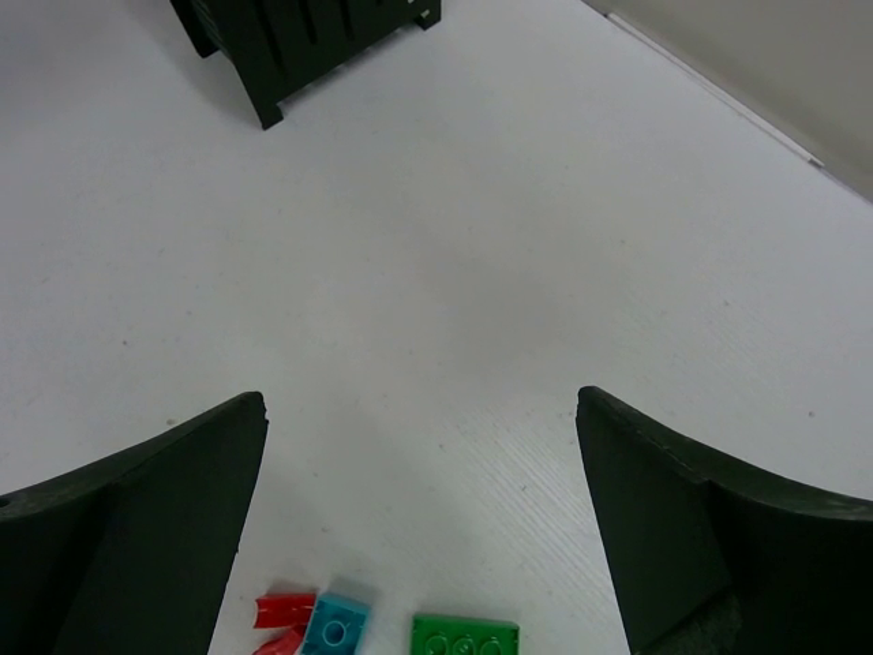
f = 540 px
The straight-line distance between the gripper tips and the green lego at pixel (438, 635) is 23.0 cm.
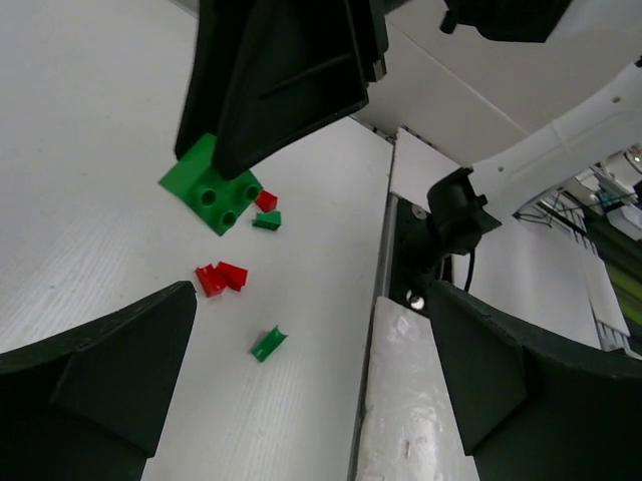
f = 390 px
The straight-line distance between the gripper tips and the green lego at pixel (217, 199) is 5.6 cm.
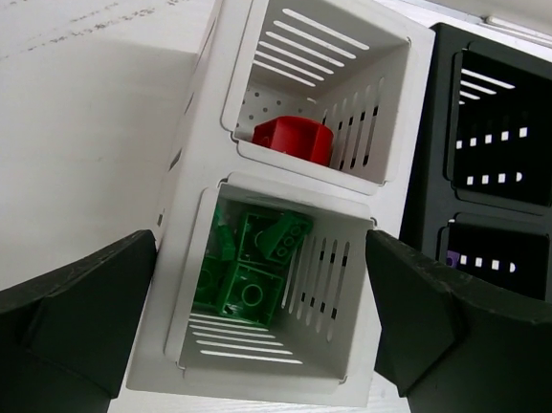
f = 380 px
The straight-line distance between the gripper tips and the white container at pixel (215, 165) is 3.3 cm.
